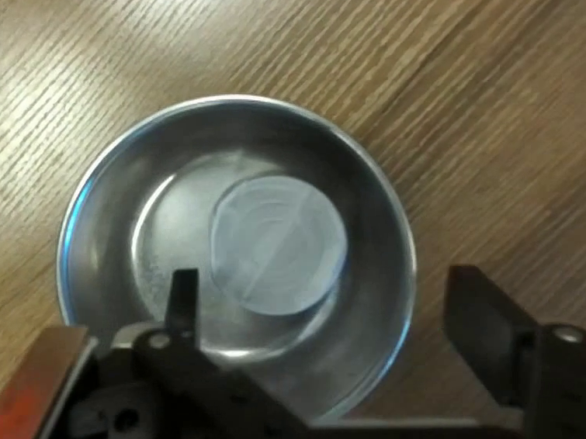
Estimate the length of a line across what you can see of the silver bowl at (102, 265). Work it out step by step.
Actual span ≈ 11.6 cm
Opposite edges: (82, 180), (413, 304)
Apparent span = √((413 - 82)² + (304 - 180)²) = 353 px
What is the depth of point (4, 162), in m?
0.235
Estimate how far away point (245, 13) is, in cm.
22.3
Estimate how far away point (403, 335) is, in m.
0.189
